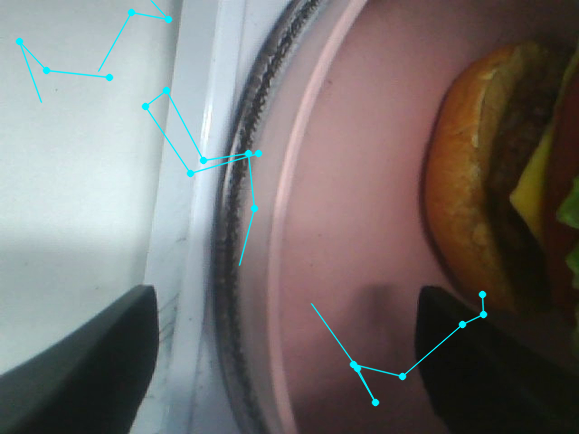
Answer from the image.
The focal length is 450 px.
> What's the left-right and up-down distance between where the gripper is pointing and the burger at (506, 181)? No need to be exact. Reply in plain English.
You point straight at the burger at (506, 181) after moving 7 centimetres to the right and 3 centimetres up.
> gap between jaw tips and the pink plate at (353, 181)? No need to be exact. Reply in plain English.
The pink plate at (353, 181) lies roughly 5 centimetres from the fingertips.
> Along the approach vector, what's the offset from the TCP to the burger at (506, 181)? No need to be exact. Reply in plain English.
In the pointing direction, the distance still to close between the jaws and the burger at (506, 181) is 3 centimetres.
